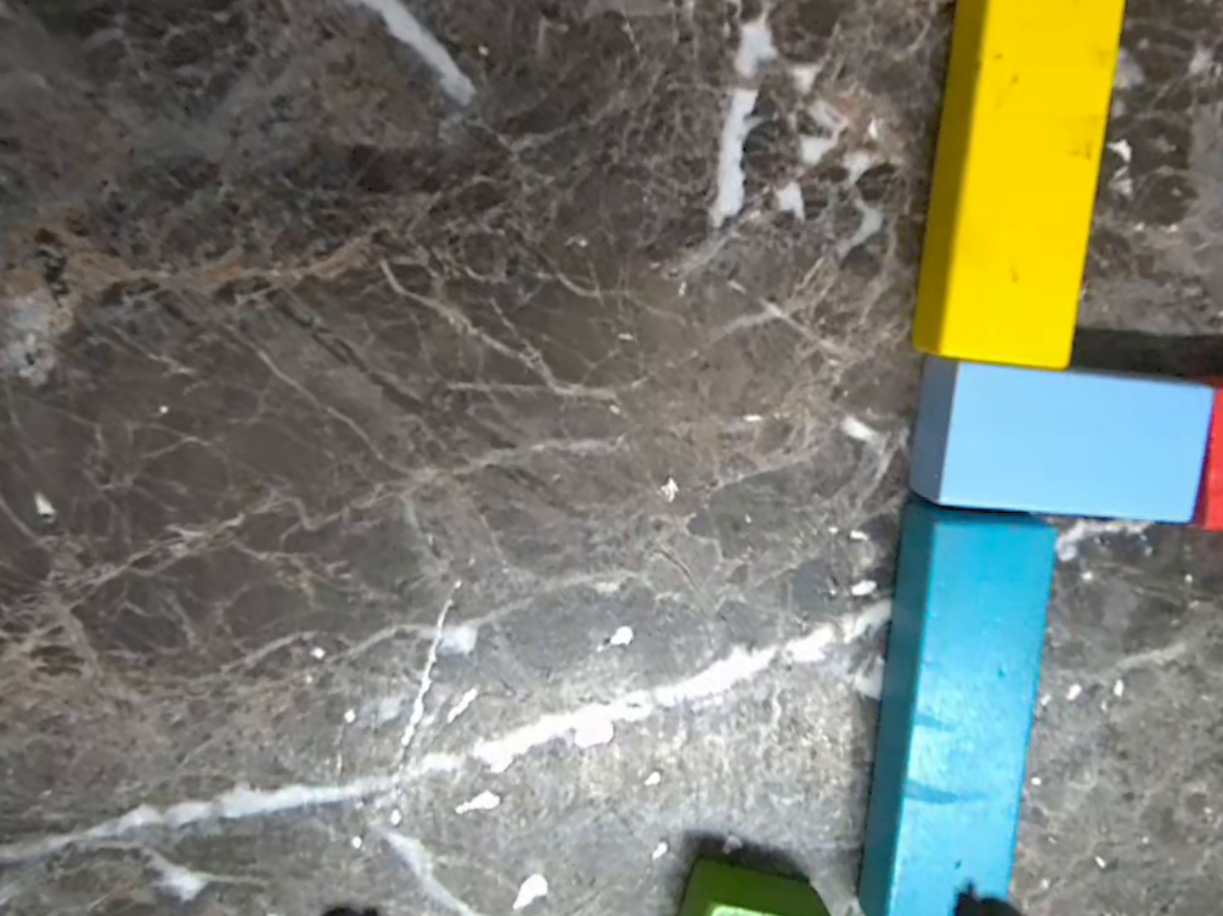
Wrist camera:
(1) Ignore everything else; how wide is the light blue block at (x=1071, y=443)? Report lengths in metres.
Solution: 0.028 metres
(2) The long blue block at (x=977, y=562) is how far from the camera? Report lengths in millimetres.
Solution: It's roughly 199 millimetres from the lens.
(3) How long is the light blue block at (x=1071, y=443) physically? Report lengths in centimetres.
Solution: It comes to about 6.3 centimetres.
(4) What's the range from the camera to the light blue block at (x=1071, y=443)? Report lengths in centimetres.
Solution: Around 19.8 centimetres.
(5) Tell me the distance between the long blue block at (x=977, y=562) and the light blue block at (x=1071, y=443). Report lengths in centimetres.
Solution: Best guess: 3.0 centimetres.
